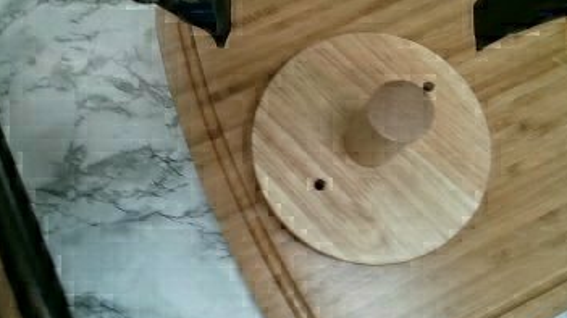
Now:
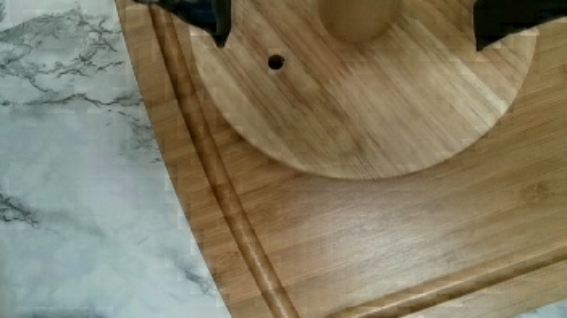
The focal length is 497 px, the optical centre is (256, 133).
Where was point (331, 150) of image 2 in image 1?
[365, 245]
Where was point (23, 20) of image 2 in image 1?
[102, 155]
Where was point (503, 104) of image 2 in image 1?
[475, 203]
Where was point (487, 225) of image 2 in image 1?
[471, 285]
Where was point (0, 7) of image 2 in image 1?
[82, 146]
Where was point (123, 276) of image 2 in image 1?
out of view
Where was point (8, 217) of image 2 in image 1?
[105, 317]
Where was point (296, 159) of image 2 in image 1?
[341, 253]
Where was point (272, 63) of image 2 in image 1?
[317, 186]
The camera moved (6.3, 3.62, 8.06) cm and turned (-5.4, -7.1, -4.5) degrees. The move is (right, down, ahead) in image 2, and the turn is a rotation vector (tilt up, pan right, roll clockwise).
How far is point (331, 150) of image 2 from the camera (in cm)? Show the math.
Match in image 1: (365, 245)
Lens distortion: small
Corrected for the turn = (365, 245) rotated by (5.4, 7.1, 4.5) degrees = (422, 210)
Disparity in x = 422 − 331 = 91 px
Pixels from centre = 422 − 256 = 166 px
Depth = (focal length × move right − pixels from centre × move ahead) / disparity = (497 × 6.3 − 166 × 8.06) / 91 = (3131.1 − 1337.96) / 91 = 1793.14 / 91 = 19.7 cm
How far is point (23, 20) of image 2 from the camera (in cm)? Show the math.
Match in image 1: (102, 155)
Lens distortion: small
Corrected for the turn = (102, 155) rotated by (5.4, 7.1, 4.5) degrees = (168, 99)
Disparity in x = 168 − 23 = 145 px
Pixels from centre = 168 − 256 = -88 px
Depth = (focal length × move right − pixels from centre × move ahead) / disparity = (497 × 6.3 − (-88) × 8.06) / 145 = (3131.1 − (-709.28)) / 145 = 3840.38 / 145 = 26.5 cm
